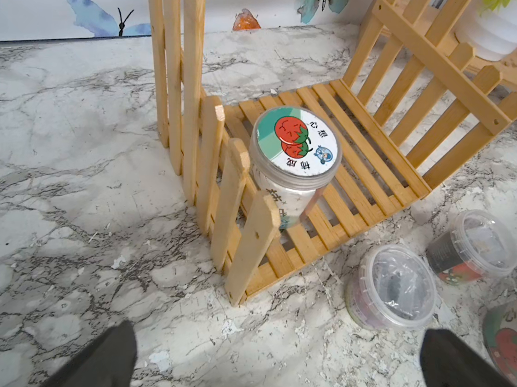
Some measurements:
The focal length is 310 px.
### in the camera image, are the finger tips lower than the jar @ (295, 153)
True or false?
true

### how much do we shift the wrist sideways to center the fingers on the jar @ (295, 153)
right 1.6 cm

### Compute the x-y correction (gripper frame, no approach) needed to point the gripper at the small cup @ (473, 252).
right 19.9 cm, down 12.6 cm

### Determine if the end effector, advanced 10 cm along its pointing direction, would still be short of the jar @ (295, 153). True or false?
true

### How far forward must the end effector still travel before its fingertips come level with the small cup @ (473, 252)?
18.1 cm

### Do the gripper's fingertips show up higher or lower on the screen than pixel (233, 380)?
higher

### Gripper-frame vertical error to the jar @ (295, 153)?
down 2.2 cm

